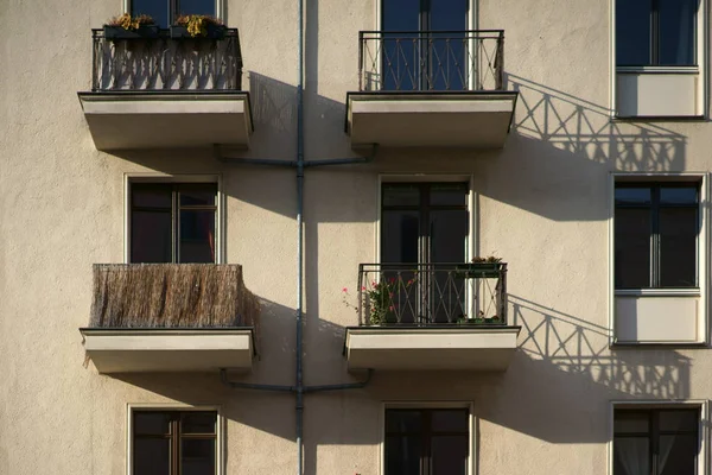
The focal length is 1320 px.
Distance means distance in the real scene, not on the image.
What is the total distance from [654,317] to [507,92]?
3819mm

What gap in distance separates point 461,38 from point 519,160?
192 cm

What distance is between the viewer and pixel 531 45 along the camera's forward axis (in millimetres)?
18969

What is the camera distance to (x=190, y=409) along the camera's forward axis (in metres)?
18.3

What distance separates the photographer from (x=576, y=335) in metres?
18.4

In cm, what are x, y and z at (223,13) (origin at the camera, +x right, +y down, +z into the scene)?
(-190, -321, 1898)

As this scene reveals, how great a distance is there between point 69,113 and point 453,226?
5717 millimetres

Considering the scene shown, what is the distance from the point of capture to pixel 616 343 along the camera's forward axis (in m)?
18.3

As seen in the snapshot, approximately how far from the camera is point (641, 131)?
18797 millimetres

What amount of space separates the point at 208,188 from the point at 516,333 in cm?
496

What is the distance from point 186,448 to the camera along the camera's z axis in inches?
723

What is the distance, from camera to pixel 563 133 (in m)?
18.8

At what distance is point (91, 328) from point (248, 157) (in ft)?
11.2

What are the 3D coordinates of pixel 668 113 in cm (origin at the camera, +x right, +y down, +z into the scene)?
(446, -177, 1886)

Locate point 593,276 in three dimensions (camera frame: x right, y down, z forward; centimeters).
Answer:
(333, 54, 1848)

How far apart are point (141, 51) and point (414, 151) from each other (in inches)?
160

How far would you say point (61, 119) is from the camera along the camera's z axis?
741 inches

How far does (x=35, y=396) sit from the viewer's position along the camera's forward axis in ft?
59.7
